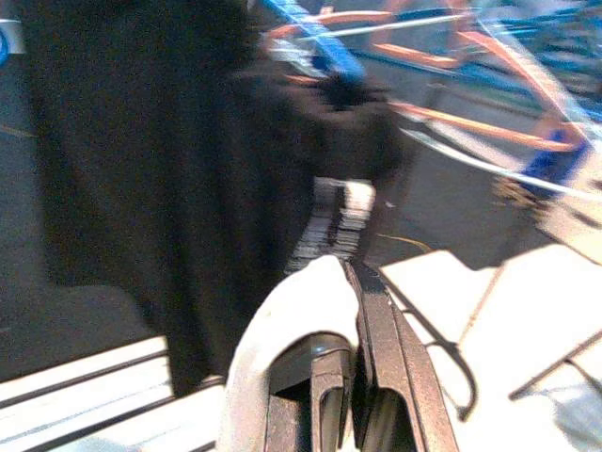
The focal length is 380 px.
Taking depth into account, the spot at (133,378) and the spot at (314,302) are 862 mm apart.
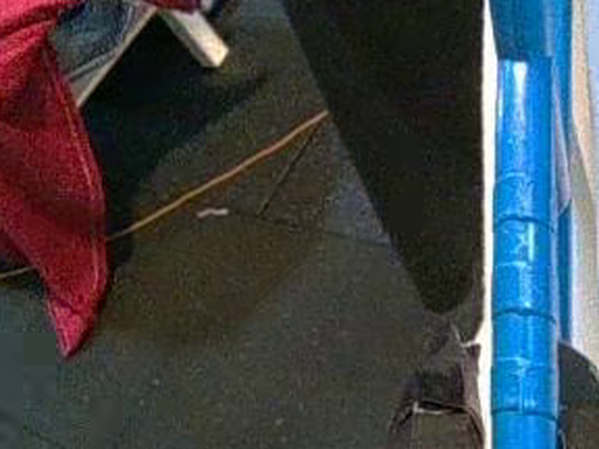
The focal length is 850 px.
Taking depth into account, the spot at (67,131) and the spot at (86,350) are 313 mm apart.
